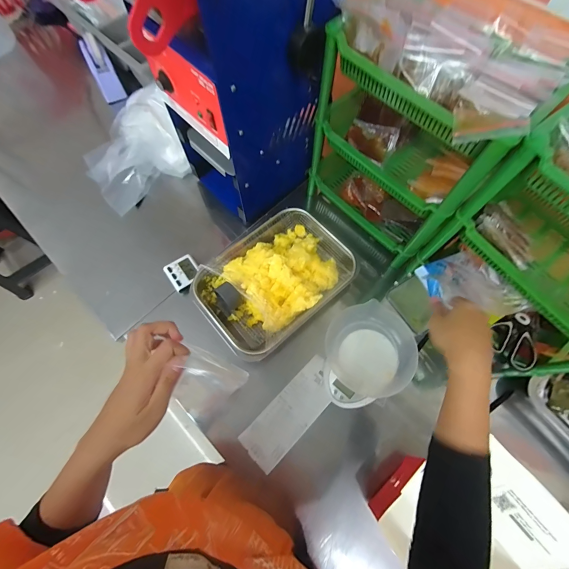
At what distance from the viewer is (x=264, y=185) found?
60.4 centimetres

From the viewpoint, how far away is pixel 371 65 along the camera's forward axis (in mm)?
392

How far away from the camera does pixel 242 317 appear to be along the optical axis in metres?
0.576

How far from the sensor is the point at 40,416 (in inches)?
63.37

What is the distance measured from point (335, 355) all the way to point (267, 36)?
0.502m

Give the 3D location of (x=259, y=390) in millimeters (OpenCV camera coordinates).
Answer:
(-65, 277, 746)

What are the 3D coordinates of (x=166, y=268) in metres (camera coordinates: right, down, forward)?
(-0.253, -0.034, 0.610)

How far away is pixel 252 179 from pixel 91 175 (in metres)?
0.481

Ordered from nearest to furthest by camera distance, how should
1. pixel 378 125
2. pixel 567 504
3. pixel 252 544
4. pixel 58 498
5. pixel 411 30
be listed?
pixel 58 498
pixel 252 544
pixel 411 30
pixel 378 125
pixel 567 504

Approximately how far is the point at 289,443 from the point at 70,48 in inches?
65.18

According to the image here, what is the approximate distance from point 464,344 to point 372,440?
34.3 cm

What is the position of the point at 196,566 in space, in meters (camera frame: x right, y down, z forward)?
(-0.072, 0.228, 0.232)

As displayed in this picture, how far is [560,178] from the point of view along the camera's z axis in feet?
1.025

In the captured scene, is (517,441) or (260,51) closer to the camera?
(260,51)

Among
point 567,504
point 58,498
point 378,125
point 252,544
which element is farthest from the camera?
point 567,504

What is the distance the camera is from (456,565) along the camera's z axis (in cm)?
29.0

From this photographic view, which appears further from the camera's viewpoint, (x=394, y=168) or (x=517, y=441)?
(x=517, y=441)

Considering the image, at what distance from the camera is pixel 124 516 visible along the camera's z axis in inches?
10.98

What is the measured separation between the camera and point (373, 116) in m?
0.557

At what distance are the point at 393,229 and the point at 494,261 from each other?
9.44 inches

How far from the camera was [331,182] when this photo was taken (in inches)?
29.02

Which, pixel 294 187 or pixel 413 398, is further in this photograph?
pixel 294 187

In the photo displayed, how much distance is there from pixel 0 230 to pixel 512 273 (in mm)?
1845
